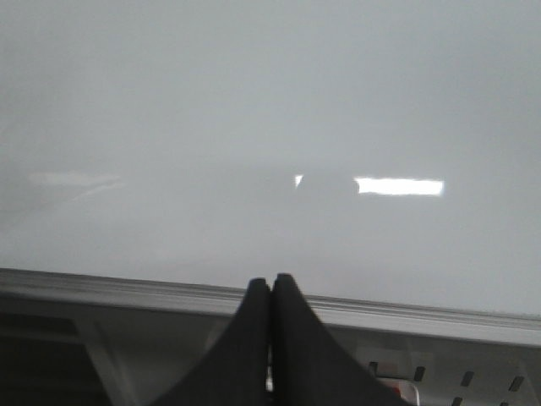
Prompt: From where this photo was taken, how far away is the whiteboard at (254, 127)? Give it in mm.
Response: around 279 mm

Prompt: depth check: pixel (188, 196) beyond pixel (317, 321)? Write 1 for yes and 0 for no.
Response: 1

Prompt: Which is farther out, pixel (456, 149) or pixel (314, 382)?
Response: pixel (456, 149)

